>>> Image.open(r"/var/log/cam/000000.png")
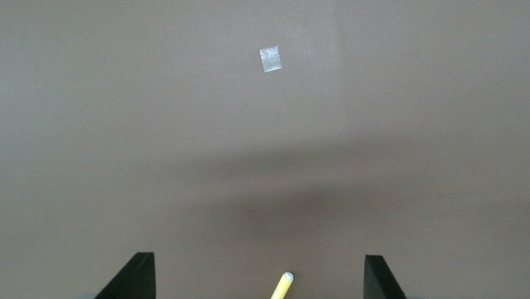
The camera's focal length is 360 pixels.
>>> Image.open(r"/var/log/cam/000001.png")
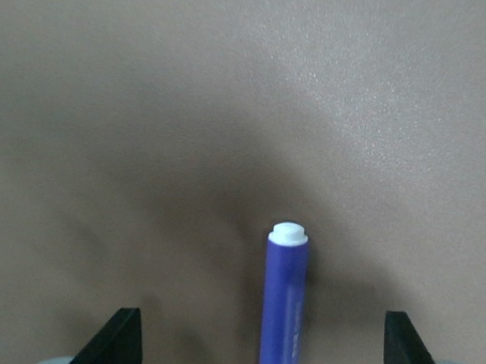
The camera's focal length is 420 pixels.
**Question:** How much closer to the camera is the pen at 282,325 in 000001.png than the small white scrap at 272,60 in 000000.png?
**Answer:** 12in.

